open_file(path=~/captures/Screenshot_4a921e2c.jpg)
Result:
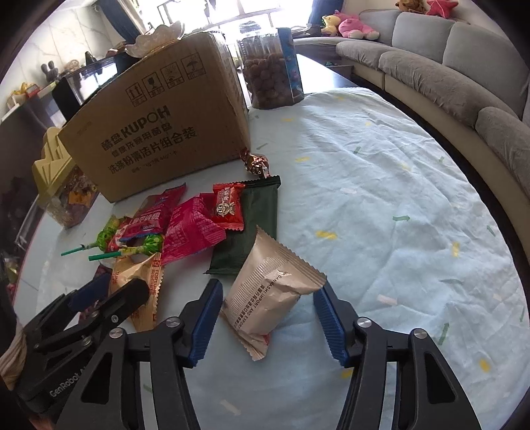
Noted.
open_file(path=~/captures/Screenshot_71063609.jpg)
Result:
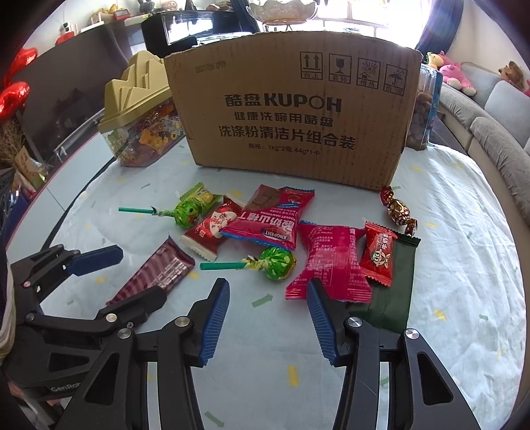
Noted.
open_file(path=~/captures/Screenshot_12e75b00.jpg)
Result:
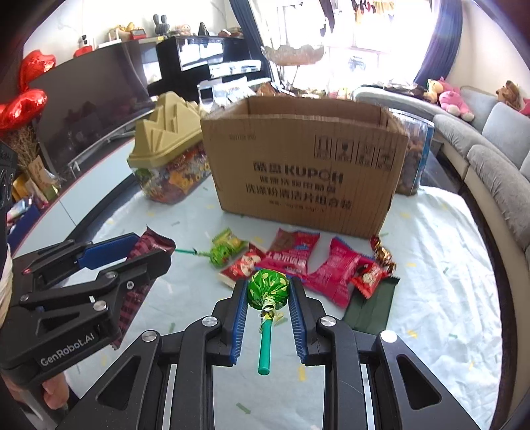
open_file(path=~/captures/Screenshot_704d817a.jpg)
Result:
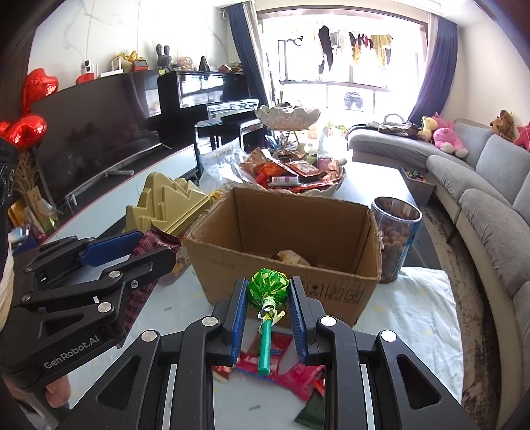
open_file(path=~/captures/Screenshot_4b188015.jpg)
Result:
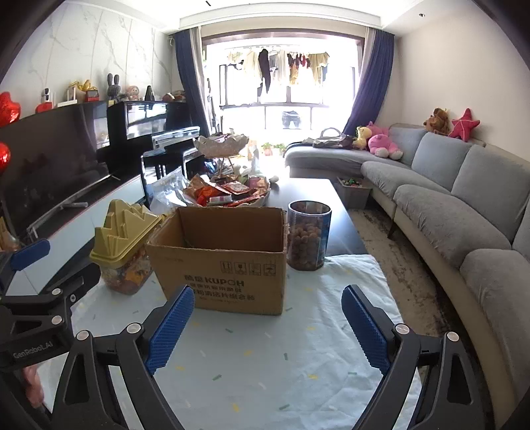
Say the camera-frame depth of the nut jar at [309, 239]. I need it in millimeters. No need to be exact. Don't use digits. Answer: four hundred twenty-five millimetres
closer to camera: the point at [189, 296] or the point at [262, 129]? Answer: the point at [189, 296]
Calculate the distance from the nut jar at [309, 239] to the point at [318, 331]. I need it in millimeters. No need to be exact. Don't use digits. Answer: one hundred ninety millimetres
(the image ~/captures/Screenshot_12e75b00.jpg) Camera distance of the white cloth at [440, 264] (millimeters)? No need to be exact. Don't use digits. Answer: two hundred three millimetres
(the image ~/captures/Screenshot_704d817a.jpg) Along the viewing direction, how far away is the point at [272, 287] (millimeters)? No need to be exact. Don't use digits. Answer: one hundred four millimetres
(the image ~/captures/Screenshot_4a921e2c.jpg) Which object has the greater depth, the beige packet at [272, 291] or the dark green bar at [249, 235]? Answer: the dark green bar
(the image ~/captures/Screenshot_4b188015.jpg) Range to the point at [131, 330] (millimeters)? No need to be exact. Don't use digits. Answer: sixty-four millimetres
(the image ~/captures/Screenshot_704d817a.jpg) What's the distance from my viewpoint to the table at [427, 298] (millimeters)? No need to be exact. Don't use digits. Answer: two hundred eighty-four millimetres
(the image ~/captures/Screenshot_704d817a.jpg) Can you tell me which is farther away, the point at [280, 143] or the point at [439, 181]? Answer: the point at [439, 181]
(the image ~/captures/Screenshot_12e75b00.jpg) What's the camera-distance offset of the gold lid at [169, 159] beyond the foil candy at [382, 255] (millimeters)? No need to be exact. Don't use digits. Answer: eighty-two millimetres
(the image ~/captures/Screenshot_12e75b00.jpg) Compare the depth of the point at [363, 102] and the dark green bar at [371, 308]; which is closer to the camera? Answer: the dark green bar at [371, 308]
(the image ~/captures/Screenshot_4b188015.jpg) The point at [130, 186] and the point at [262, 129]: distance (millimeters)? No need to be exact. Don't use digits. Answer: three thousand two hundred forty-eight millimetres
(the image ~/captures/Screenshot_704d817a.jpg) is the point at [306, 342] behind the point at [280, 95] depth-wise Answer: no
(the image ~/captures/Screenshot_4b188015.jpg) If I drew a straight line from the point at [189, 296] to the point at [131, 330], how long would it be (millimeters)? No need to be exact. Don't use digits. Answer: forty-one millimetres
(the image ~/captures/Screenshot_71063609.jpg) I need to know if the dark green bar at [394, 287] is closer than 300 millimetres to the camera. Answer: yes
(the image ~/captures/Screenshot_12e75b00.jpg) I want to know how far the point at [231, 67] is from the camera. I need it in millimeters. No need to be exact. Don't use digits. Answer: one thousand four hundred fourteen millimetres
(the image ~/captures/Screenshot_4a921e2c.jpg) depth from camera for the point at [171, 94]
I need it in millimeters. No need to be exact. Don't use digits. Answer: one hundred forty-five millimetres
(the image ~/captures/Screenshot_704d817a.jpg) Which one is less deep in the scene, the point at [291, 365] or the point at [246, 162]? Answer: the point at [291, 365]
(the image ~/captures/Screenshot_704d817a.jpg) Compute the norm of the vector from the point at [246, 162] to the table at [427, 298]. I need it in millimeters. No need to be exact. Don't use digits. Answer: five hundred fifty-six millimetres
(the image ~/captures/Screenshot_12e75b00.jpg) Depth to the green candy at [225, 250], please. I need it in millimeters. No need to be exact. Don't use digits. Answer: two hundred thirty-six millimetres
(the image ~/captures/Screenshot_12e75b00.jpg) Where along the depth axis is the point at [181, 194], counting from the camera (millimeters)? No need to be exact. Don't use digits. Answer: three hundred forty-seven millimetres
